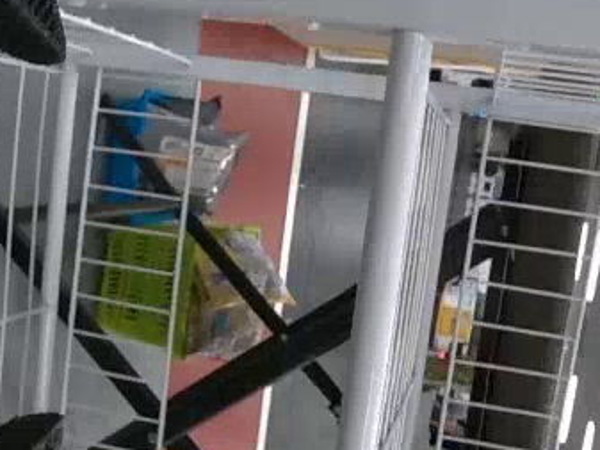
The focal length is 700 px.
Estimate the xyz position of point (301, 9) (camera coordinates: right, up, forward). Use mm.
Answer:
(1, 60, 196)

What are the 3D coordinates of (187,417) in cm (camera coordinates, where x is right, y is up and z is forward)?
(-10.6, -18.4, 67.2)

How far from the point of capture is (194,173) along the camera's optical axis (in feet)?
4.381

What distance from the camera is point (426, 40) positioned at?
19.3cm

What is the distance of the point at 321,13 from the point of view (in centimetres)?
19.5

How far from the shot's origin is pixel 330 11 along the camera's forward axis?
0.194 meters

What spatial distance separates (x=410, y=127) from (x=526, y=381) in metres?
0.303

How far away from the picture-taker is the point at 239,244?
133.4 cm

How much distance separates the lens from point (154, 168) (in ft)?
3.989

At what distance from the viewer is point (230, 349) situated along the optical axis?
124.0 cm

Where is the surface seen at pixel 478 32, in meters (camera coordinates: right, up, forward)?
(0.048, 0.051, 0.185)

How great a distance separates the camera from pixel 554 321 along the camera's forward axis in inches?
17.02

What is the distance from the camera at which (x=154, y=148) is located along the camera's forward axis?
4.206 ft
